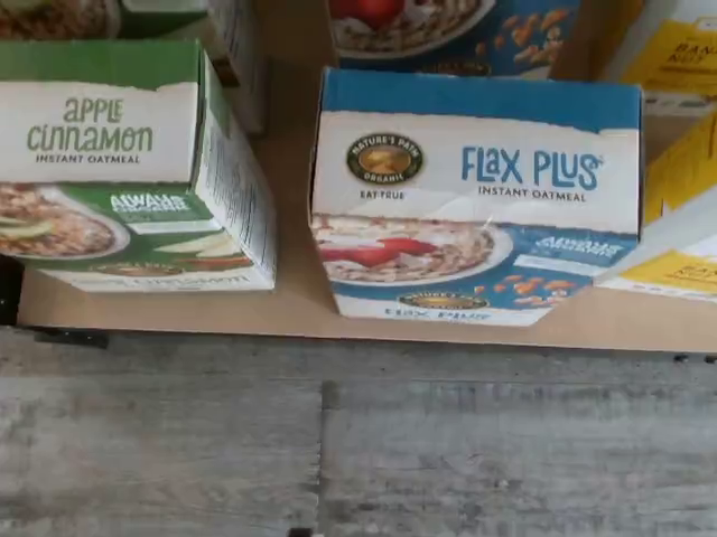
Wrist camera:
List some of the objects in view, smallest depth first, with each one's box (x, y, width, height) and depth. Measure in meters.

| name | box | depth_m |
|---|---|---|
| blue oatmeal box | [311, 69, 330, 257] | 0.252 |
| green oatmeal box | [0, 40, 276, 252] | 0.260 |
| yellow oatmeal box | [598, 113, 119, 189] | 0.336 |
| blue oatmeal box | [328, 0, 253, 79] | 0.364 |
| yellow oatmeal box | [600, 0, 117, 117] | 0.377 |

